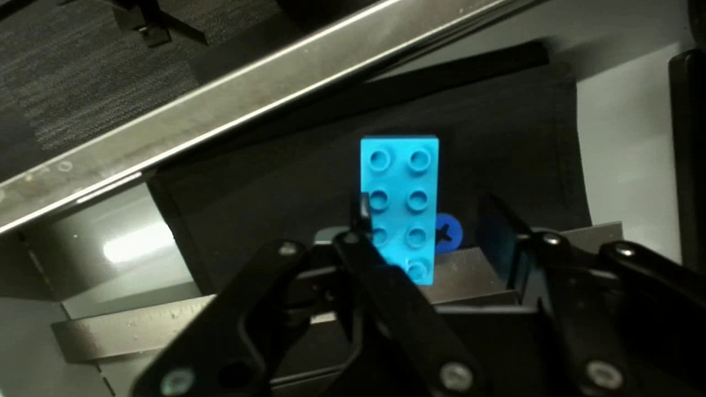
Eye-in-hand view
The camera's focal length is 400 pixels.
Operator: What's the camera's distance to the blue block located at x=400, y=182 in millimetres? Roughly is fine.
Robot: 167 mm
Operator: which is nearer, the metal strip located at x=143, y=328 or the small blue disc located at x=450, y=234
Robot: the small blue disc
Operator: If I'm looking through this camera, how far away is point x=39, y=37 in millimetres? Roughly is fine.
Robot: 981 mm
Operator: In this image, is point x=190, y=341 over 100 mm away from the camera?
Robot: nope
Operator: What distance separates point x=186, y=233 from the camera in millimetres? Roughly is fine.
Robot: 223 mm
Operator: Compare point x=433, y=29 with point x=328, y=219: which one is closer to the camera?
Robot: point x=433, y=29
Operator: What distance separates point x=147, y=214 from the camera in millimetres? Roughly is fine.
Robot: 240 mm
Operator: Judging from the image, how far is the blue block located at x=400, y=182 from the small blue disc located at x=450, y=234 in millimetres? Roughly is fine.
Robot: 53 mm
